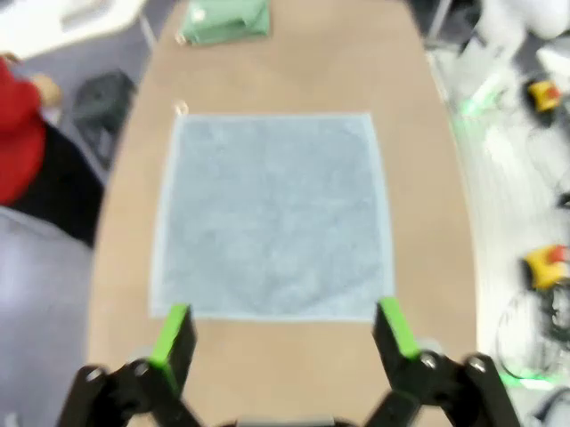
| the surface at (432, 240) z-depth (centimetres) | 46 |
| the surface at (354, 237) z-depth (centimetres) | 46 |
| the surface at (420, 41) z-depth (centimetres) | 61 |
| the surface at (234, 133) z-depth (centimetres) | 52 |
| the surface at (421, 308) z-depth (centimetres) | 42 |
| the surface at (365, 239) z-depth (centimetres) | 46 |
